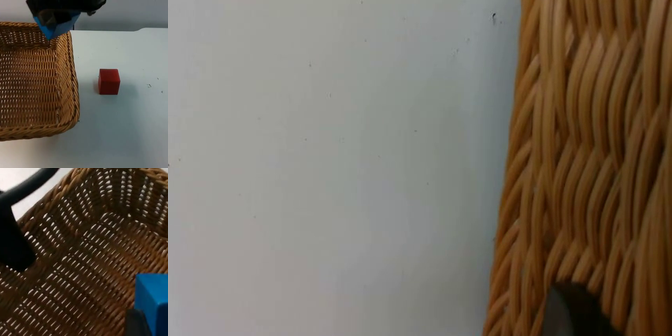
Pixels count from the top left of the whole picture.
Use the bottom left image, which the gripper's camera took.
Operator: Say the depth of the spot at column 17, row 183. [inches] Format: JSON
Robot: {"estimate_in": 18.4}
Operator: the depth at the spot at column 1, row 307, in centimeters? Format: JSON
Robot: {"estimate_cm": 30.4}
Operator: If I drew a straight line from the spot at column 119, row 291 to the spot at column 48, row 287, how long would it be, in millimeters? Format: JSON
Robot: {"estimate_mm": 85}
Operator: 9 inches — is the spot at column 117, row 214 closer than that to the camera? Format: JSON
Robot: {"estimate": false}
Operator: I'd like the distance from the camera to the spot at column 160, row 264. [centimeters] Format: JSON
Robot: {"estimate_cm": 34.2}
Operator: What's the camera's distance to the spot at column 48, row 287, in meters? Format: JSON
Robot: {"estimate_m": 0.334}
